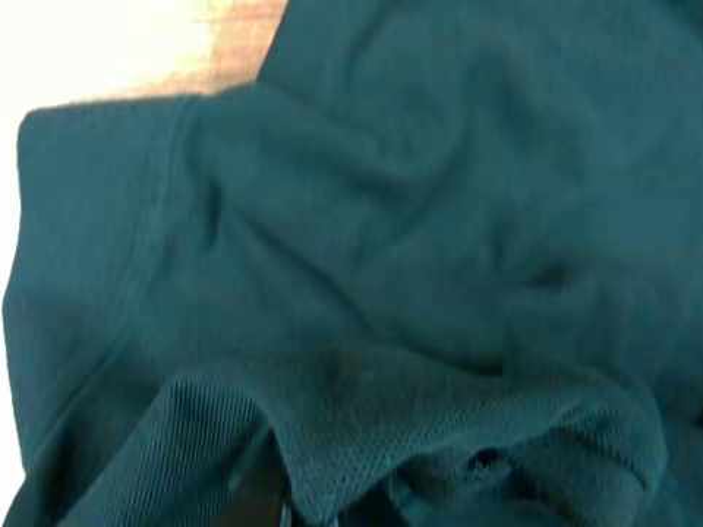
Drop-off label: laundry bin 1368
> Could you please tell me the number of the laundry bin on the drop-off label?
The laundry bin number is 1368.
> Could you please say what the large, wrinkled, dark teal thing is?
It is a piece of soft fabric, most likely a garment.
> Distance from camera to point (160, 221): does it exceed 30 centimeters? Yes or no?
no
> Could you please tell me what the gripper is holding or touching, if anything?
It isn't clear whether the gripper is holding anything, but there is fabric right at the bottom edge of the view, where dark shapes show.
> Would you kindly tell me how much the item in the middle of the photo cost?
Sorry, the photo can't show that.
